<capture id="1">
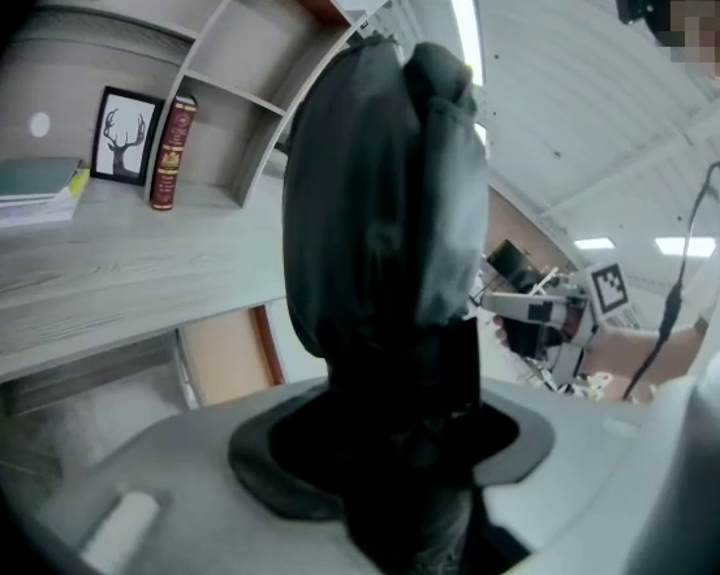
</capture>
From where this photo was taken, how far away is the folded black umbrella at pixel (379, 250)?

7.0 cm

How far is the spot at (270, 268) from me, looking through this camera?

42.7 cm

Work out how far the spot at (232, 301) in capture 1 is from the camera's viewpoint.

31.4 cm

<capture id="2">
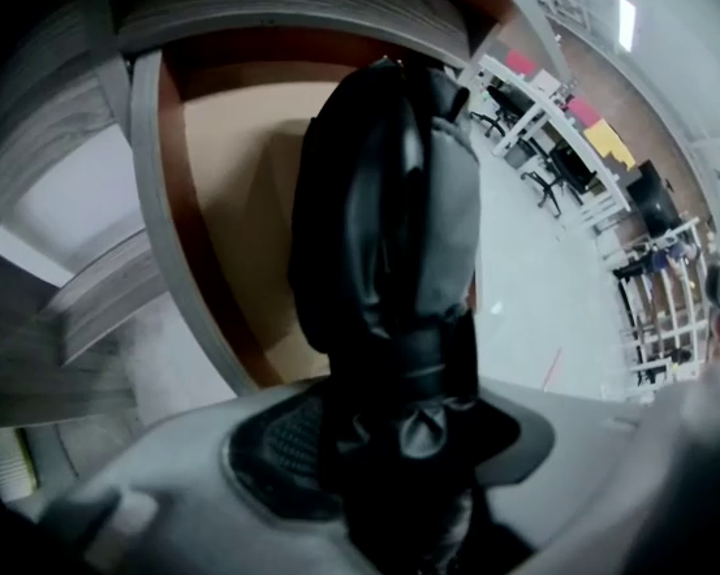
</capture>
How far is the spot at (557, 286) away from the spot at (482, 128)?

214.8 cm

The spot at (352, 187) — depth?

7.0 cm

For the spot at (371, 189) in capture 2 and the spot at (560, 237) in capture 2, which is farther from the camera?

the spot at (560, 237) in capture 2

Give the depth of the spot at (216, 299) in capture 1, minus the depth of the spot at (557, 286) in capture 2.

-91.2 cm

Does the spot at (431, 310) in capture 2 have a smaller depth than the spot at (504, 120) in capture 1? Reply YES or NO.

YES

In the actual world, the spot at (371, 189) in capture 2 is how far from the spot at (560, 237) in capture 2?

268.2 cm

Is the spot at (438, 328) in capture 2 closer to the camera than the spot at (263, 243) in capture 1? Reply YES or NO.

YES

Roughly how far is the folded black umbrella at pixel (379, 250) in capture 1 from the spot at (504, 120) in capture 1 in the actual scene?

398.2 cm

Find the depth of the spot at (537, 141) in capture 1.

180.2 cm

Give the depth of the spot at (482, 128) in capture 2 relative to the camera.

178.3 cm

